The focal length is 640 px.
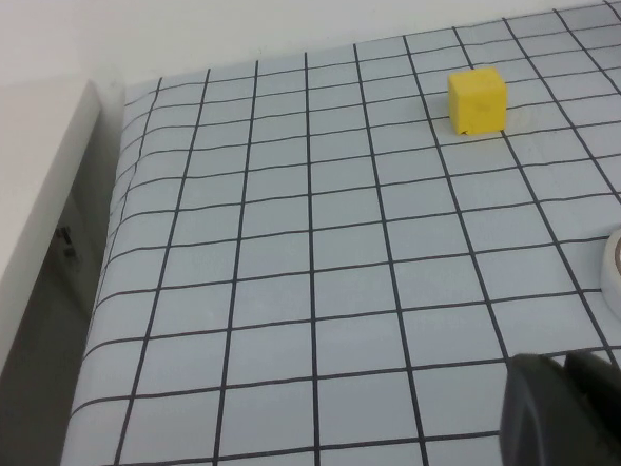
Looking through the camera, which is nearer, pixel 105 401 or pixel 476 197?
pixel 105 401

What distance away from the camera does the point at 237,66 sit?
64.9 centimetres

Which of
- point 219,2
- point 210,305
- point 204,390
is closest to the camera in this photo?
point 204,390

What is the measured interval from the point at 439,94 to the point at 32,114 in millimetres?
371

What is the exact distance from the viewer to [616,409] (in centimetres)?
9.4

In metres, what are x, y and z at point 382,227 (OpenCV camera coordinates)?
(0.047, -0.004, 0.420)

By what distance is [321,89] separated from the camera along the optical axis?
0.586 m

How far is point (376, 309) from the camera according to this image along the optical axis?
1.194 ft

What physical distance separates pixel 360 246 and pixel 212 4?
13.30 inches

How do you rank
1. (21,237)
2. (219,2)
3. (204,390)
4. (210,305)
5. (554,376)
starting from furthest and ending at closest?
(219,2) > (21,237) > (210,305) > (204,390) > (554,376)

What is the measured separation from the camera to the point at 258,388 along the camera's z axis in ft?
1.092

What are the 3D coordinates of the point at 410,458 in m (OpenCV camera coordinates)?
(0.045, 0.102, 0.293)

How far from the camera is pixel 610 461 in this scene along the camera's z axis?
0.259 ft

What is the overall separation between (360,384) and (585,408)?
24.0cm

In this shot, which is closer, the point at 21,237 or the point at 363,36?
the point at 21,237

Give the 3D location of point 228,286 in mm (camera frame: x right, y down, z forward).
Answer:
(-51, 33, 396)

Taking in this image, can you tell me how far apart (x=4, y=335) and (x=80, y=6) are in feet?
1.149

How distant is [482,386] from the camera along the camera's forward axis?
0.316 metres

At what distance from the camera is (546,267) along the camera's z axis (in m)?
0.371

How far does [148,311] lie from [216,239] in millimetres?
72

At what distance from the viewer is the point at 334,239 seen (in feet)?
1.367

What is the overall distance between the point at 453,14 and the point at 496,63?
0.101 metres

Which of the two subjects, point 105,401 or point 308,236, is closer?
point 105,401
